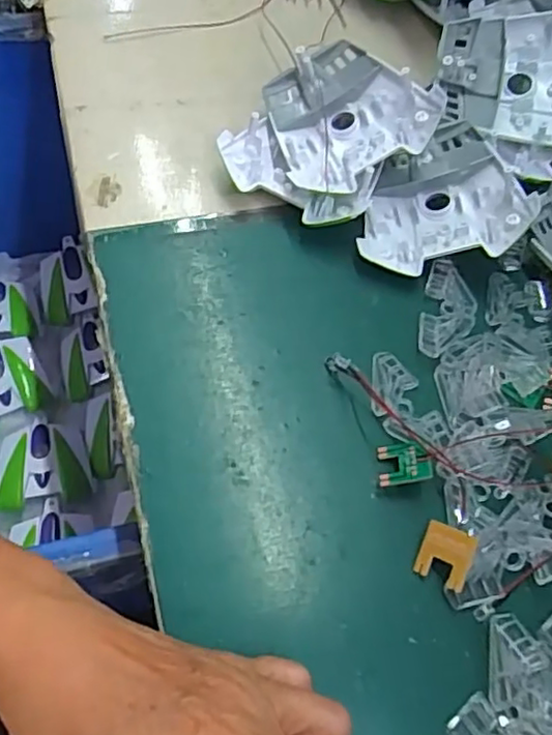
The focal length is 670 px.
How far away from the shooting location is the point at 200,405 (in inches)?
14.03

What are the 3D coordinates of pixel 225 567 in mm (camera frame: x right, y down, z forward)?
(-24, 93, 321)

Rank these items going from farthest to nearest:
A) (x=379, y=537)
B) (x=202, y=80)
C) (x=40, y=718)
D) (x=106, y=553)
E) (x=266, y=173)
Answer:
(x=202, y=80), (x=266, y=173), (x=106, y=553), (x=379, y=537), (x=40, y=718)

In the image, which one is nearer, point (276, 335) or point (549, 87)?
point (276, 335)

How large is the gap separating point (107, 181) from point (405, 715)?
331 millimetres

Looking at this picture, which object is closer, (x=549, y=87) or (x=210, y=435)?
(x=210, y=435)

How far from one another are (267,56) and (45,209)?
371 millimetres

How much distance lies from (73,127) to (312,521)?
302 mm

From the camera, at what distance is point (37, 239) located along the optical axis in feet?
2.57

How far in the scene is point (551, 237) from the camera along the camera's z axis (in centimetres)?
41.5

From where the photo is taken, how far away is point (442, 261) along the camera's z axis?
1.338ft

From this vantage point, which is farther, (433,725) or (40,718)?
(433,725)

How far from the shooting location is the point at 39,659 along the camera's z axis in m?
0.24

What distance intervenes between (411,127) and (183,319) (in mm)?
185

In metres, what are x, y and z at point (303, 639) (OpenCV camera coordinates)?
(0.012, 0.121, 0.311)

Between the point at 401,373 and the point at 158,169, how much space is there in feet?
0.67

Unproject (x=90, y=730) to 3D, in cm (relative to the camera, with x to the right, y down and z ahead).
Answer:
(-6.2, 12.0, 23.2)

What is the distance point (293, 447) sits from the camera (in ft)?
1.16

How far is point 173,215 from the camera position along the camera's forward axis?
417 mm

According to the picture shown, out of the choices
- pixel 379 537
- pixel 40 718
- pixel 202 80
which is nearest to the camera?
pixel 40 718

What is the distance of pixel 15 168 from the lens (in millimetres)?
696

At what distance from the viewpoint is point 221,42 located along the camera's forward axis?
50.3 cm

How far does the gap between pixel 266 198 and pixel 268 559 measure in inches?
8.72
